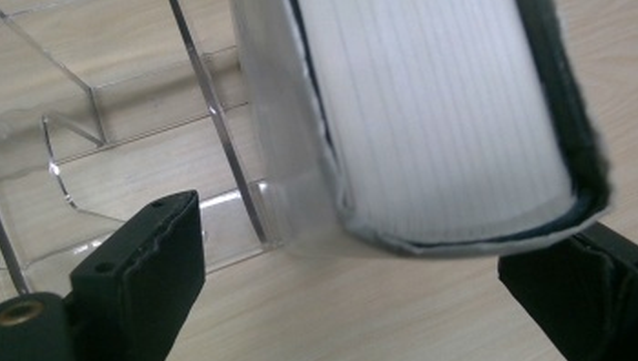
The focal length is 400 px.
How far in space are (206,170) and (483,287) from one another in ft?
0.666

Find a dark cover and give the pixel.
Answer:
(586, 150)

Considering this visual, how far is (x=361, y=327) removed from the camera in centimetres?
25.5

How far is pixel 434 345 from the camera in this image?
0.258m

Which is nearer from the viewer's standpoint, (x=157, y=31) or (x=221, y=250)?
(x=221, y=250)

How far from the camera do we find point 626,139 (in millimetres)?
300

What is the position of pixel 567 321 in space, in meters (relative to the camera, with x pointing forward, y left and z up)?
(0.076, -0.048, -0.027)

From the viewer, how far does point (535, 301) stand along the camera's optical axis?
8.5 centimetres

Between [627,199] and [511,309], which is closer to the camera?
[511,309]

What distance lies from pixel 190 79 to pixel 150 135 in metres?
0.048

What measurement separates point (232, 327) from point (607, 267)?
0.725ft

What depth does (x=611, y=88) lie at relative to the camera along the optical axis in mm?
306

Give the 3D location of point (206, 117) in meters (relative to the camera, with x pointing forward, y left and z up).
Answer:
(0.267, 0.076, 0.043)

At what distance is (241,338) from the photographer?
245 mm

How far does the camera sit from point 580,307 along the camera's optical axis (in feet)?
0.238

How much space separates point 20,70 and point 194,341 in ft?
0.696

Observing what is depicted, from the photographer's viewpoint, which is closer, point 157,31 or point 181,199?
point 181,199

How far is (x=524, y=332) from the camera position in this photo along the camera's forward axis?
0.874 feet
